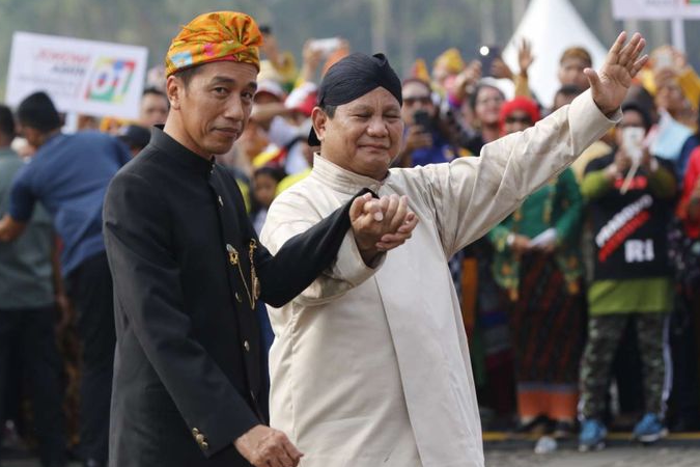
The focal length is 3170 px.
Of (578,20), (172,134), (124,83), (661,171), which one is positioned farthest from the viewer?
(578,20)

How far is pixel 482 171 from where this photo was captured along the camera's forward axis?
9226mm

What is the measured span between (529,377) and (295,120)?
442 centimetres

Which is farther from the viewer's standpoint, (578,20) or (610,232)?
(578,20)

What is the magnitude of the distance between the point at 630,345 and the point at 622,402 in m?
0.75

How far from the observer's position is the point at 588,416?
62.5 feet

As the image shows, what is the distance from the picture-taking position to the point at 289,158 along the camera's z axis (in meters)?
21.9

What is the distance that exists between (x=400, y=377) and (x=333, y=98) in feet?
2.94

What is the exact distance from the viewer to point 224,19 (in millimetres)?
8180

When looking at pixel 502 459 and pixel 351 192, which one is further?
pixel 502 459

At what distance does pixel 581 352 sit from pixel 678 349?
651 mm

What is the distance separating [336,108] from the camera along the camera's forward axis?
29.9 ft

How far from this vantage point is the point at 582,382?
1925 centimetres

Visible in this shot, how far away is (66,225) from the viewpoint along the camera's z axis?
1872cm

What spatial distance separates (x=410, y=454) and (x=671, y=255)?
10390 millimetres

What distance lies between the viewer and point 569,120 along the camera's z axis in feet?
29.5

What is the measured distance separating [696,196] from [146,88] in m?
5.55

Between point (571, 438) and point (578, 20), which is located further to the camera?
point (578, 20)

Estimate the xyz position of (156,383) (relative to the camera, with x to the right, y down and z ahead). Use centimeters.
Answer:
(-48, 37, 784)

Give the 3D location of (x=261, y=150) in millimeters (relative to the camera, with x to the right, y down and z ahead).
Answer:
(-646, -604, 23226)

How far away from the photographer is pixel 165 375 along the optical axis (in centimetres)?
759

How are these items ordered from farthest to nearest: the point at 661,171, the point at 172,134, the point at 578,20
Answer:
the point at 578,20, the point at 661,171, the point at 172,134

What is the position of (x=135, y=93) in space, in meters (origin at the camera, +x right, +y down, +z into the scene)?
(-1.59, -1.03, 23.52)
